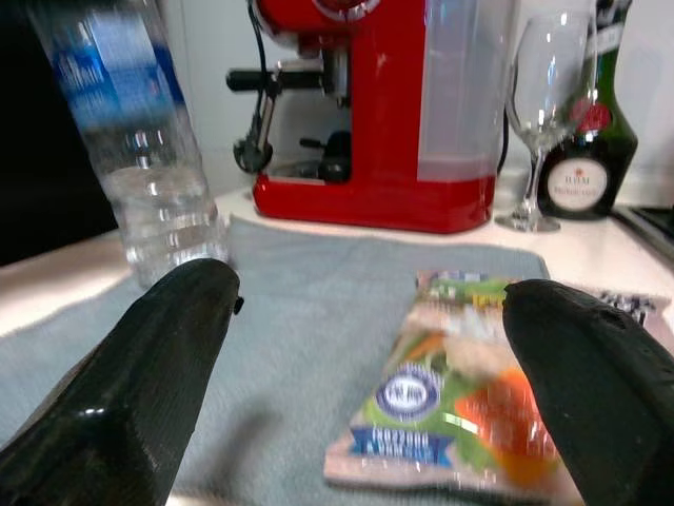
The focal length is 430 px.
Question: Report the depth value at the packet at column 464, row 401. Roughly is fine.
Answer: Roughly 131 mm from the viewpoint.

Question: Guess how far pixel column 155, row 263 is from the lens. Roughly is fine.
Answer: Close to 252 mm.

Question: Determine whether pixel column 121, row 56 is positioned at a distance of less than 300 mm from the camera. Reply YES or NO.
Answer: YES

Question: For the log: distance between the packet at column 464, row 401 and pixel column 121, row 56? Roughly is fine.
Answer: Roughly 219 mm.

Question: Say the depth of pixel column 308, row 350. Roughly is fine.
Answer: The depth is 203 mm.

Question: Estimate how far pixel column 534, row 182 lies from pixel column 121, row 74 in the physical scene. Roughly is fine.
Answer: Around 387 mm.

